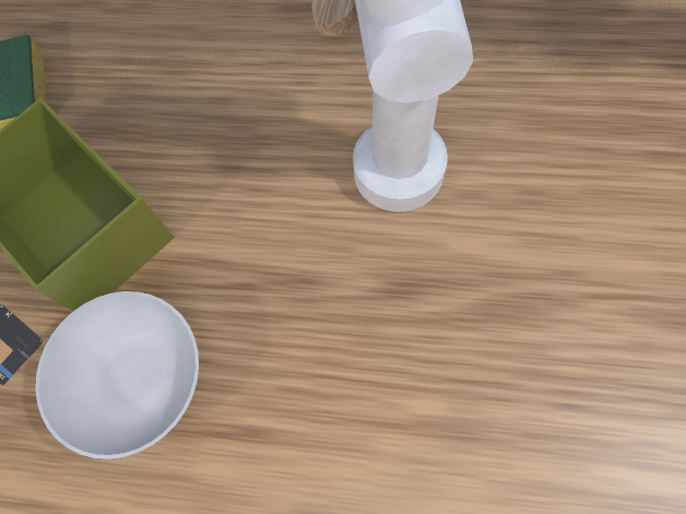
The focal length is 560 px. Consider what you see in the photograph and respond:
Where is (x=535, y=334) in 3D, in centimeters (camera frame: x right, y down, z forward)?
(17.1, 7.0, 50.4)

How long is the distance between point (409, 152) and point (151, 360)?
0.979ft

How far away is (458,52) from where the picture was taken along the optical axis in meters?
0.363

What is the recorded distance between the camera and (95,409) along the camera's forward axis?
48.9 cm

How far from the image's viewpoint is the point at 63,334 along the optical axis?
1.597 feet

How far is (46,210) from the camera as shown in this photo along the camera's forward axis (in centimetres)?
57.2

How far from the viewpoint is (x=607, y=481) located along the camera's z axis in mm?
457

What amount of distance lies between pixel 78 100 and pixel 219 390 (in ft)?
1.216

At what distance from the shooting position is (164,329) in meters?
0.506

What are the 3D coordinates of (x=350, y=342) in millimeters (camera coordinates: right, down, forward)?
(6, 78, 509)

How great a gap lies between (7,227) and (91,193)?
87 millimetres

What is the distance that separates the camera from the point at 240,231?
555mm

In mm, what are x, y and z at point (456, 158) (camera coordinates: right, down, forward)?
(113, -98, 573)

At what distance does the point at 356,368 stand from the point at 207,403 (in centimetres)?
13.8

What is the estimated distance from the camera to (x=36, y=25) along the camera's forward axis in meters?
0.668

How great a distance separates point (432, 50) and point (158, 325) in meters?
0.331

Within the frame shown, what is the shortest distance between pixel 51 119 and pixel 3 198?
9.7cm

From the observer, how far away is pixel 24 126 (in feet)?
1.724
